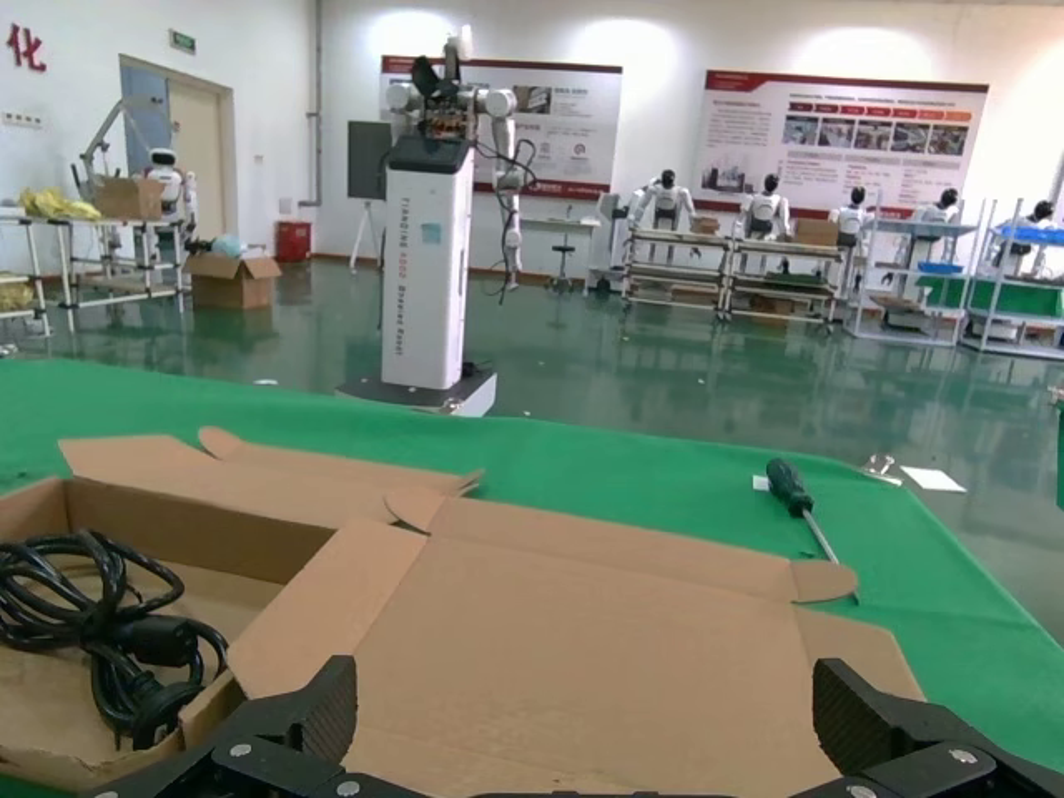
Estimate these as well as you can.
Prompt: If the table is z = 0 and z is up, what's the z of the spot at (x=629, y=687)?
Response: 5.4 cm

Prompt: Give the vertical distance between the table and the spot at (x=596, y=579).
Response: 5.7 cm

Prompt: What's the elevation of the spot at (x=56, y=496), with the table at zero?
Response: 4.5 cm

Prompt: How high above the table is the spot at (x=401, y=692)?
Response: 5.4 cm

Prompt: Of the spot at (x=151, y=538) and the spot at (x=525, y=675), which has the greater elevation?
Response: The spot at (x=525, y=675)

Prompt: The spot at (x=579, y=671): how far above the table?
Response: 5.4 cm

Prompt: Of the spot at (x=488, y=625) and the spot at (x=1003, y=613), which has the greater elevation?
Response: The spot at (x=488, y=625)

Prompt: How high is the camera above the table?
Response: 28.2 cm

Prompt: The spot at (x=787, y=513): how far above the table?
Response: 0.0 cm

